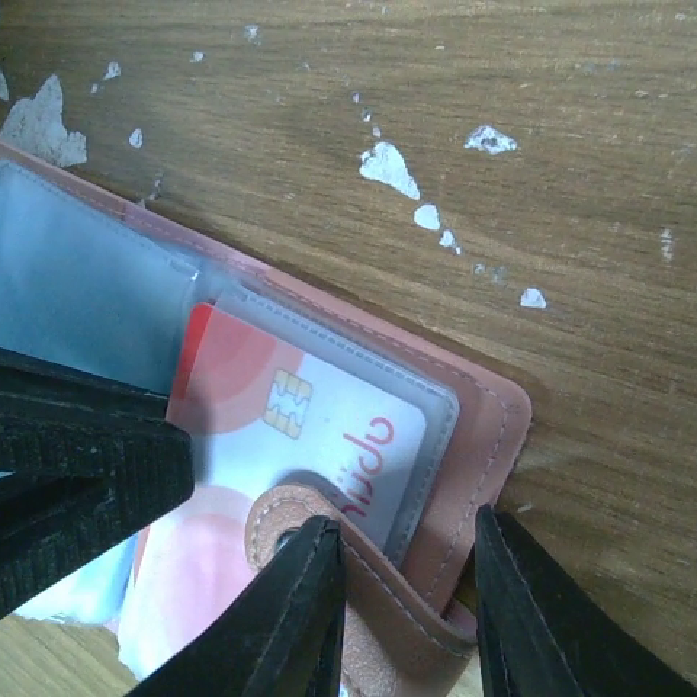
From the camera's view, the hand is located, with respect to the pale pinkish-white VIP card, on the right.
The photo shows the pale pinkish-white VIP card, relative to the salmon-pink leather-like card holder at column 423, row 461, on the left.
